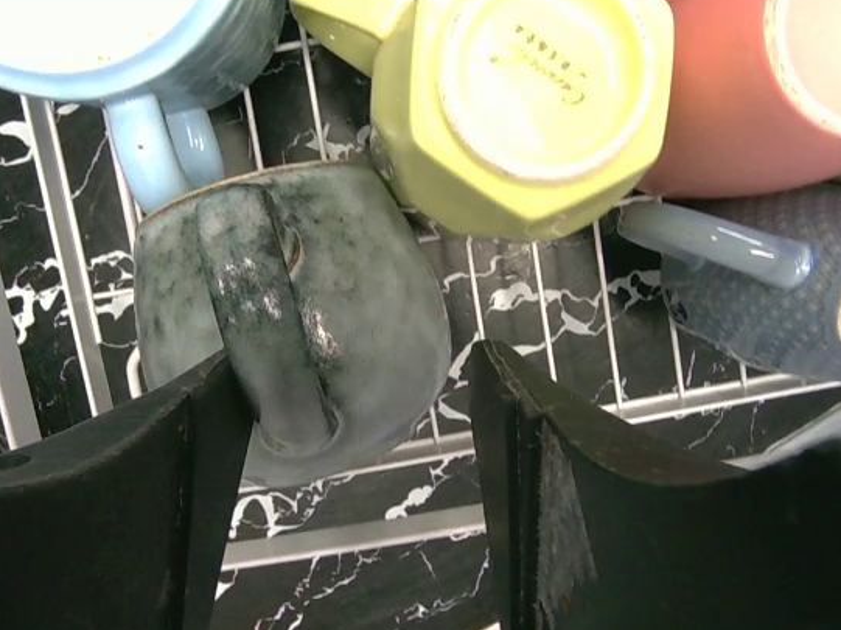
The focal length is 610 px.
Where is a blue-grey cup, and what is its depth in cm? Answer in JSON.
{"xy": [328, 283], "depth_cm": 15.4}
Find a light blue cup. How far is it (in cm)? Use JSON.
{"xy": [139, 10], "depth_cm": 15.4}
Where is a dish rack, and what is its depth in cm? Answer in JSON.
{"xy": [743, 388], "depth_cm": 26.1}
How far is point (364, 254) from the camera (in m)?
0.165
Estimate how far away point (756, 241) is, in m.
0.180
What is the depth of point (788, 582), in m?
0.040
